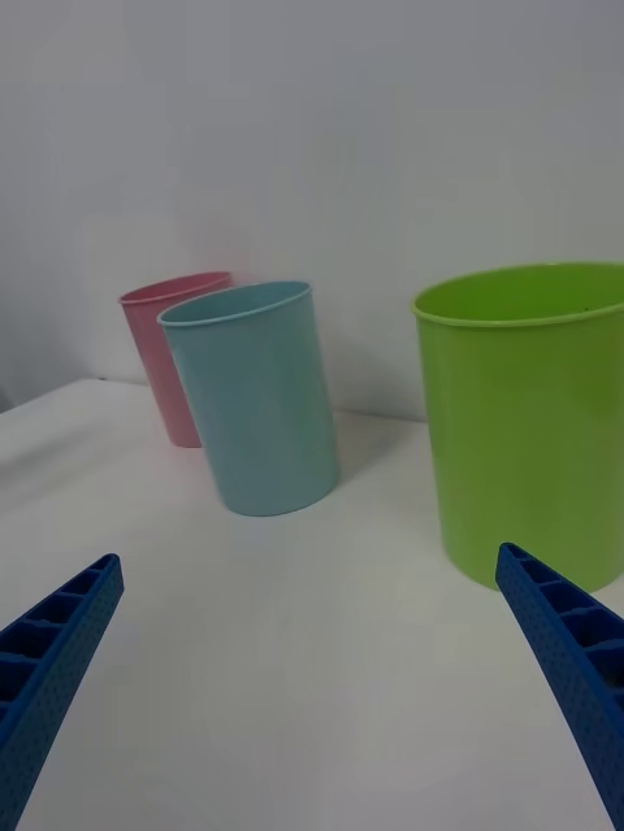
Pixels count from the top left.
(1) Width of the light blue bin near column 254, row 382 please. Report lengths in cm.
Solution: Just about 13.6 cm.
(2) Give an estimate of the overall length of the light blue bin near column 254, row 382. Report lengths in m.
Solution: 0.262 m.
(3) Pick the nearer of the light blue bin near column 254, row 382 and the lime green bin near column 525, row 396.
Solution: The lime green bin sits closer.
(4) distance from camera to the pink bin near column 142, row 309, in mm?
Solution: Somewhere near 640 mm.
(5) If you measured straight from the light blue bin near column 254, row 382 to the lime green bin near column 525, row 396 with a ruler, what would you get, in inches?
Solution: My estimate is 9.6 in.
